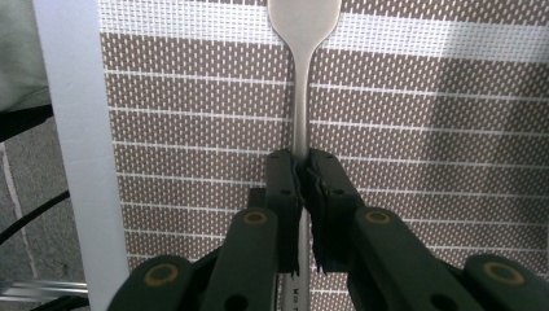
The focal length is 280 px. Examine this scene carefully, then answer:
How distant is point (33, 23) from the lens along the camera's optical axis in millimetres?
185

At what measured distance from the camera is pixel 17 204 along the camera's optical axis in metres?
0.847

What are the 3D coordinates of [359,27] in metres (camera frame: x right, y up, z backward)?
(0.028, 0.042, -0.093)

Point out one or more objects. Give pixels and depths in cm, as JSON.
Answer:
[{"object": "brown-and-white striped placemat", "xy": [420, 117], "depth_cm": 10.2}]

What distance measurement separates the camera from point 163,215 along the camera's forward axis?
116mm

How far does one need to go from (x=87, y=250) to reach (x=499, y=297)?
0.474ft

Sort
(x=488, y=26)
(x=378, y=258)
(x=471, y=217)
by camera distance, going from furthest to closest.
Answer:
(x=471, y=217) > (x=488, y=26) > (x=378, y=258)

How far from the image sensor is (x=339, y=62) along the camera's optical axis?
0.315 ft

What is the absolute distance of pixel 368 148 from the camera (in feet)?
0.348

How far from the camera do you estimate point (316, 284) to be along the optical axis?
12.5cm

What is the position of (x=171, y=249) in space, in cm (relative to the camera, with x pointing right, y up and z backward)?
(-4.4, -4.1, -12.2)

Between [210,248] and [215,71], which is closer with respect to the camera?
[215,71]

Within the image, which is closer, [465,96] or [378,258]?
[378,258]

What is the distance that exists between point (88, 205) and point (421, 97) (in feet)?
0.449

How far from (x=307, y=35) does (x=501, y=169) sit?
95 millimetres

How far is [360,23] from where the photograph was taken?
0.092 m

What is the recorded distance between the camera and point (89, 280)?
12.9cm
